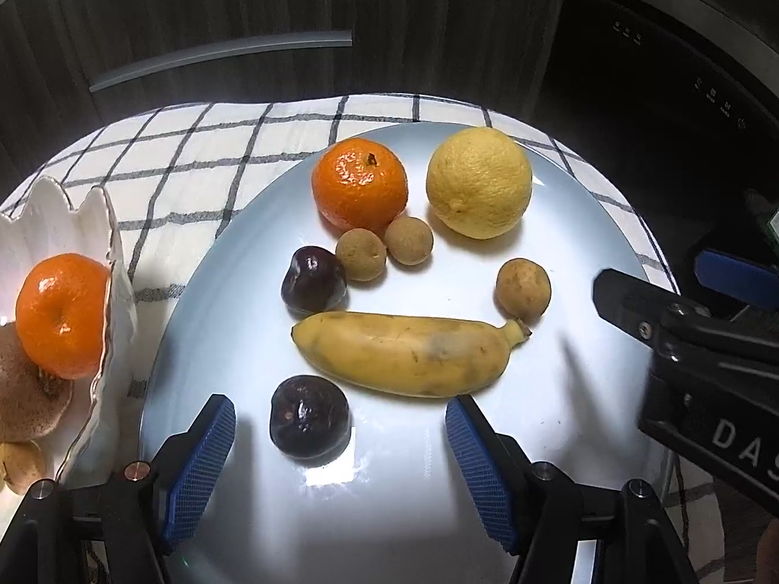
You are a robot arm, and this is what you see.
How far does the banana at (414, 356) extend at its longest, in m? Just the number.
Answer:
0.081
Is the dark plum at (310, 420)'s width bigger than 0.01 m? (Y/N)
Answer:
Y
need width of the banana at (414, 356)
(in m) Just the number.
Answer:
0.028
